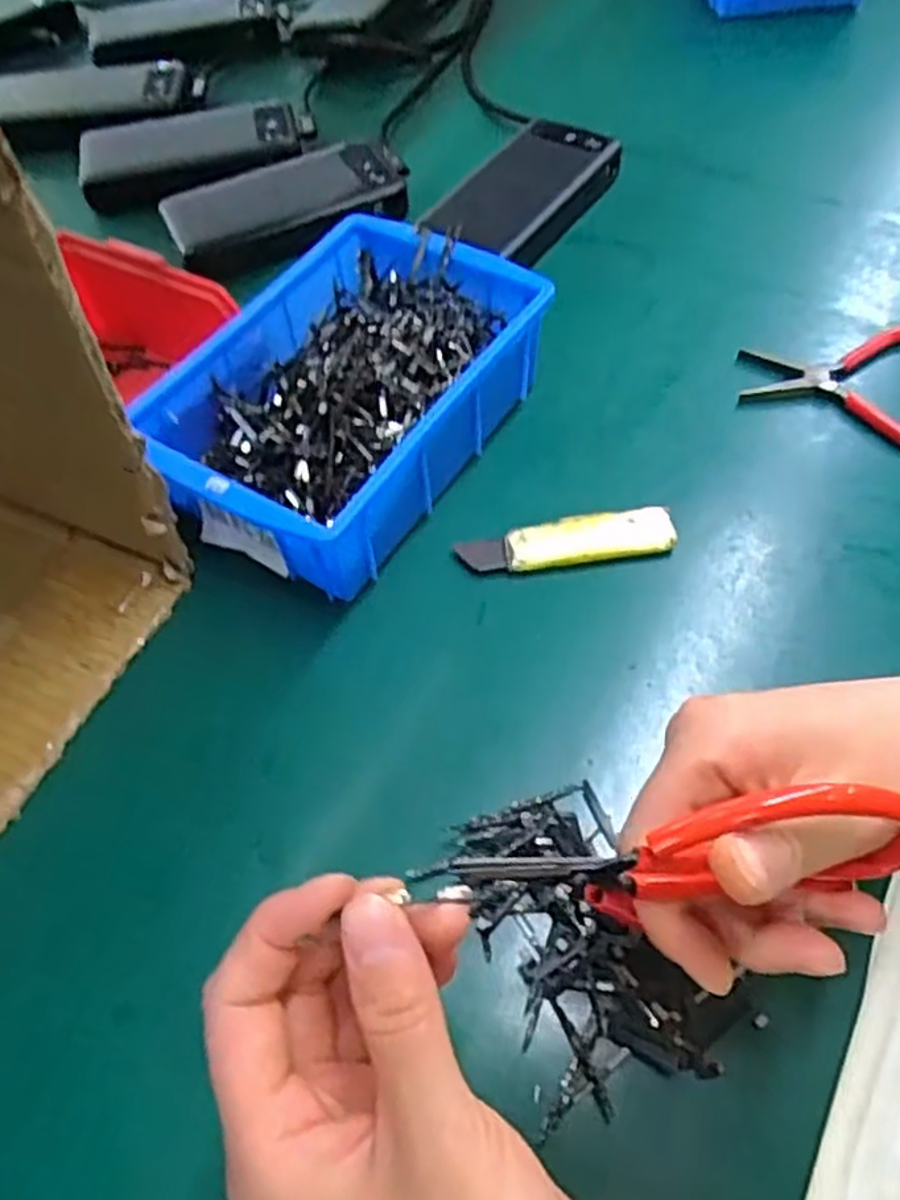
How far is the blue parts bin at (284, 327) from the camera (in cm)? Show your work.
Opposite edges: (470, 246), (220, 547)
Real span parallel to the image plane ≈ 20.5 cm
Span in pixels = √((470 - 220)² + (547 - 246)²) = 391 px
Focal length ≈ 840 px
Depth = focal length × real span / span in pixels = 840 × 20.5 / 391 = 44.0 cm
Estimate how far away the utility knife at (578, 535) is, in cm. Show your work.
Opposite edges: (455, 558), (675, 527)
Real span parallel to the image plane ≈ 11.1 cm
Span in pixels = √((675 - 455)² + (558 - 527)²) = 222 px
Depth = focal length × real span / span in pixels = 840 × 11.1 / 222 = 42.0 cm
